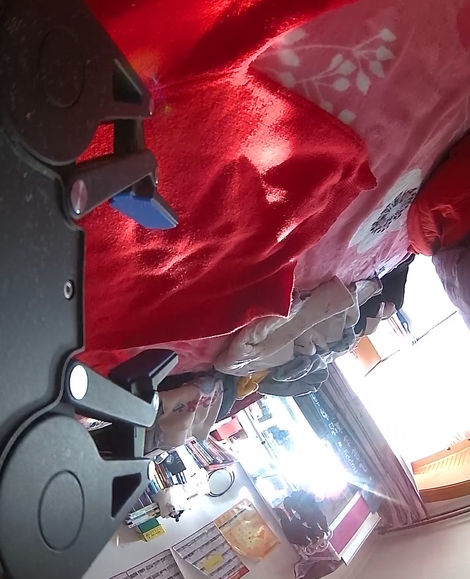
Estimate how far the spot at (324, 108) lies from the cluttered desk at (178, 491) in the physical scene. 1897 mm
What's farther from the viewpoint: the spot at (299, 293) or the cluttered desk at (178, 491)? the cluttered desk at (178, 491)
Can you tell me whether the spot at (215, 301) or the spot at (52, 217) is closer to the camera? the spot at (52, 217)
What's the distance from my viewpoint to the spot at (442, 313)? 2776 mm
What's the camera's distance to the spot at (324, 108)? 186 mm
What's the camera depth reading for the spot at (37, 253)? 50 mm
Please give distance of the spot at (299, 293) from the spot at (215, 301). 211 mm
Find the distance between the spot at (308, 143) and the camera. 202 mm
